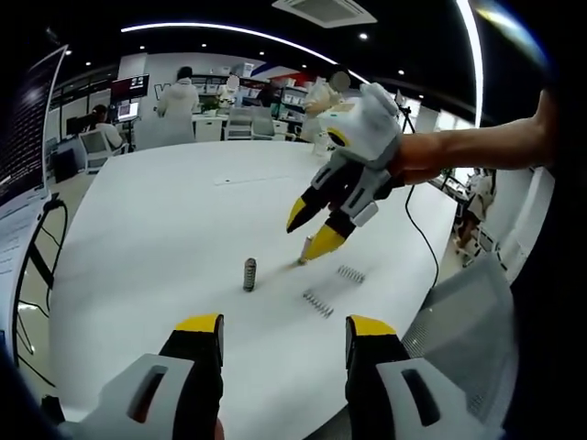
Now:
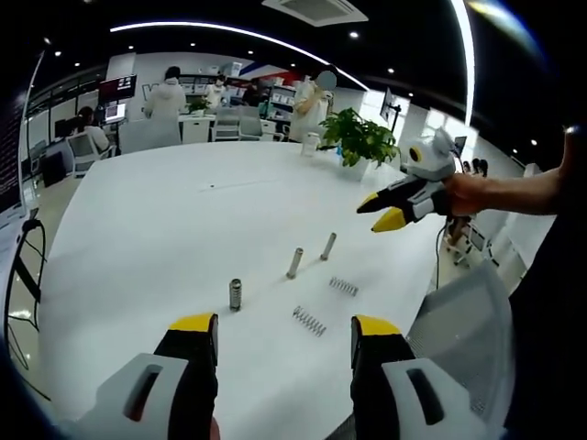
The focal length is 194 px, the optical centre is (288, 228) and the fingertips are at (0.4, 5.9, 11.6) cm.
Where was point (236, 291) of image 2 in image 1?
[250, 269]
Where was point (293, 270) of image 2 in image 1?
[304, 257]
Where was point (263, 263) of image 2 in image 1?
[275, 250]
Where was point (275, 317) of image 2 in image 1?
[286, 299]
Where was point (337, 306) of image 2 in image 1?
[345, 292]
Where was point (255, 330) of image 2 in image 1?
[266, 310]
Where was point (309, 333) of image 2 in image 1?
[318, 314]
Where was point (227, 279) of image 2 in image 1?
[243, 259]
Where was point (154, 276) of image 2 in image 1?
[169, 260]
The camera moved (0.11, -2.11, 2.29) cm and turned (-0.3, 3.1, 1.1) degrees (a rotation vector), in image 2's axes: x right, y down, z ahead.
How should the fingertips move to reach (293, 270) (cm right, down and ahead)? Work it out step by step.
Match in image 1: (304, 257)
Lens distortion: too large to triangulate
Depth by eye ≈ 30.5 cm
Right of the camera ≈ 0.8 cm
Down from the camera ≈ 6.8 cm
From the fingertips = (right, down, depth) - fingertips = (0.8, 6.8, 30.5) - (0.4, 5.9, 11.6) = (0.4, 0.9, 18.9) cm
Is that point where the fingertips would close? no
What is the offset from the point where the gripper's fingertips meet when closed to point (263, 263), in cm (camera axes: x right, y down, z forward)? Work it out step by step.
Match in image 1: (275, 250)
Lens distortion: small
Without the rotation = (275, 250) rotated by (0.3, -3.1, -1.1) degrees = (265, 249)
Shift in y = 249 - 263 = -14 px
Pixels from centre = 249 - 228 = 21 px
Depth = (focal length · move down - pixels from centre · move ahead) / shift = (194 · (-2.11) - 21 · 2.29) / (-14) = (-409.34 - 48.09) / (-14) = -457.43 / (-14) = 32.7 cm
Right of the camera ≈ -4.3 cm
Down from the camera ≈ 6.0 cm
From the fingertips = (right, down, depth) - fingertips = (-4.3, 6.0, 32.7) - (0.4, 5.9, 11.6) = (-4.7, 0.1, 21.1) cm
Is that point where the fingertips would close? no
